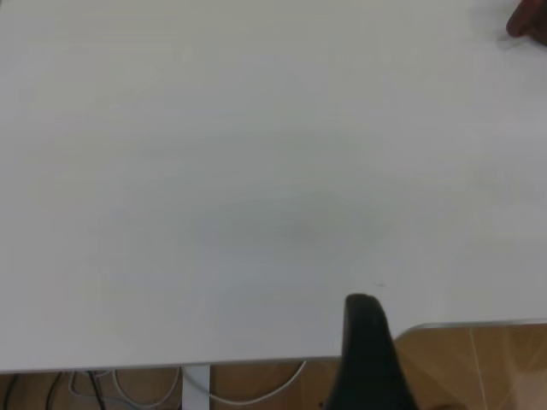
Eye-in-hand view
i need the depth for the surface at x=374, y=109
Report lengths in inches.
21.7 in
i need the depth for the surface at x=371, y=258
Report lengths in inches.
19.0 in
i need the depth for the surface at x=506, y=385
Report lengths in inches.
46.5 in
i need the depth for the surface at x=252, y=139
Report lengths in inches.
21.2 in
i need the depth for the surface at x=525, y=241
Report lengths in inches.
19.2 in
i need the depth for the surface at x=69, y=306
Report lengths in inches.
18.5 in
